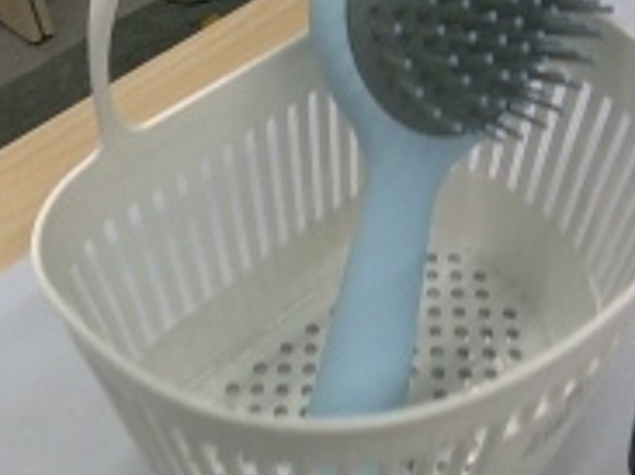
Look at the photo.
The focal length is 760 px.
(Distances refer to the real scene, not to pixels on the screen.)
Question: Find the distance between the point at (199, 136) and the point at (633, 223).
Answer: That's roughly 0.119 m.

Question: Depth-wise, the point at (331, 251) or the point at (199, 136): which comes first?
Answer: That would be the point at (199, 136).

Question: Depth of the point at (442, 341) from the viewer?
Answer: That's 0.262 m.

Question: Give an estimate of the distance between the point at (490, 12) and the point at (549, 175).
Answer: ~0.079 m

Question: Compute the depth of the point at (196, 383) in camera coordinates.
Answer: I'd say 0.247 m.

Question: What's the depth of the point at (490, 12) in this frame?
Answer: About 0.185 m from the camera.

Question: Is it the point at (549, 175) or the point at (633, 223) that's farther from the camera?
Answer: The point at (549, 175), by depth.

